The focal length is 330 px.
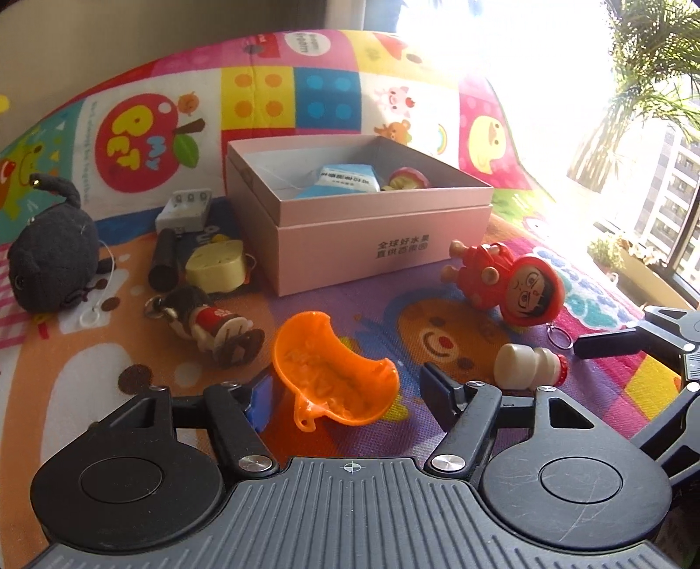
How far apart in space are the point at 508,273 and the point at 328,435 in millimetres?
158

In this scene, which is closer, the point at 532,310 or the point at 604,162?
the point at 532,310

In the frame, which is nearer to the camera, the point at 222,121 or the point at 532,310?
the point at 532,310

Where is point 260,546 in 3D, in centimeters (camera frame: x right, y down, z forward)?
(-1.4, 4.0, 3.8)

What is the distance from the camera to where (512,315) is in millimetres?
210

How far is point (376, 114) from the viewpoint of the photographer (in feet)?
1.441

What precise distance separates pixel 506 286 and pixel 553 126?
198.8 cm

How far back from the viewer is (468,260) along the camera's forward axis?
0.731 feet

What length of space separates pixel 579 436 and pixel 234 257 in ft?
0.658

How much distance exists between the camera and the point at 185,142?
334 millimetres

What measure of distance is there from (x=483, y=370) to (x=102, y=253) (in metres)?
0.331

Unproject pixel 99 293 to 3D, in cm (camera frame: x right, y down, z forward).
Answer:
(-19.5, 0.3, 20.0)

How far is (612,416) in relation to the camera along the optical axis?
153 mm

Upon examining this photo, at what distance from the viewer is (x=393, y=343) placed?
0.649 ft

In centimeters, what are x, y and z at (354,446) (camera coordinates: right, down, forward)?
(0.2, 7.3, 14.0)

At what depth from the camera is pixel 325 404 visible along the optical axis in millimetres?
124

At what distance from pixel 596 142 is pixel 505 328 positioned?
172.9 cm

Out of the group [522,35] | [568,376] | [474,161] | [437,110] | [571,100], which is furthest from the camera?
[522,35]

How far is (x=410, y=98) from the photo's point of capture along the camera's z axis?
0.456m

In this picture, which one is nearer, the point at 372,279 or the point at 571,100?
the point at 372,279

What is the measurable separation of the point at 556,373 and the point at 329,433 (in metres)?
0.134

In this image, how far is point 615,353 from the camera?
0.560ft

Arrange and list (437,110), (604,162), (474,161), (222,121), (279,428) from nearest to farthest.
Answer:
(279,428), (222,121), (437,110), (474,161), (604,162)
